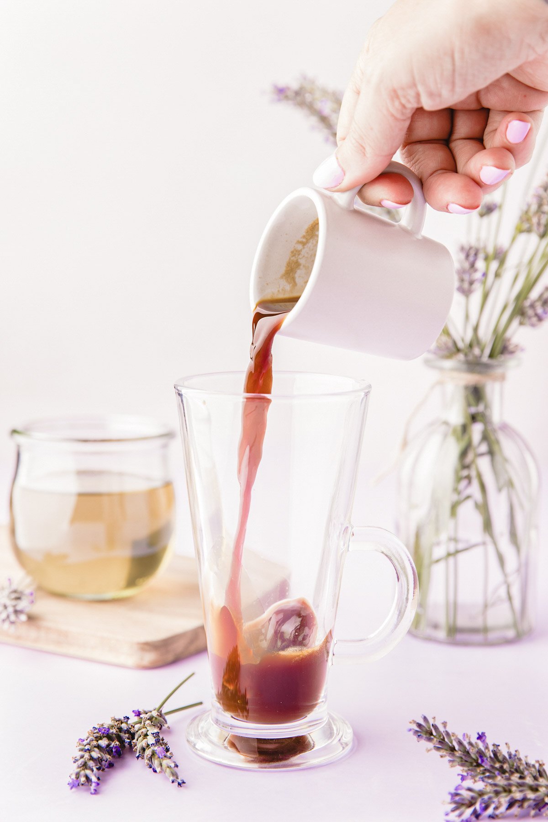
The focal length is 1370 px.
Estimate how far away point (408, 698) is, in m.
0.559
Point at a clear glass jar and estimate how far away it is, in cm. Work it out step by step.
Pixel: (470, 512)
Opposite edges: (465, 364), (475, 643)
Size in pixels = sqrt((475 - 465)**2 + (643 - 364)**2) = 279 px
Physical size ~ 12.8 cm
Depth = focal length * physical size / size in pixels = 1370 * 12.8 / 279 = 62.9 cm
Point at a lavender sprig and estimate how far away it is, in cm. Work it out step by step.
Pixel: (122, 739)
Opposite edges: (70, 775), (200, 704)
Size in pixels = sqrt((200 - 70)**2 + (775 - 704)**2) = 148 px
Physical size ~ 5.3 cm
Depth = focal length * physical size / size in pixels = 1370 * 5.3 / 148 = 49.1 cm
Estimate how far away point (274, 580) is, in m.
0.491
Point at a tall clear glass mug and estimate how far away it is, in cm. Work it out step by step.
Pixel: (280, 563)
Opposite edges: (280, 372), (280, 767)
Size in pixels = 767 - 372 = 395 px
Physical size ~ 14.2 cm
Depth = focal length * physical size / size in pixels = 1370 * 14.2 / 395 = 49.3 cm
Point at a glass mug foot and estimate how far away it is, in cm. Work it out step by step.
Pixel: (270, 749)
Opposite edges: (188, 742), (352, 745)
Size in pixels = sqrt((352 - 188)**2 + (745 - 742)**2) = 164 px
Physical size ~ 6.0 cm
Depth = focal length * physical size / size in pixels = 1370 * 6.0 / 164 = 50.1 cm
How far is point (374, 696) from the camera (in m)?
0.561
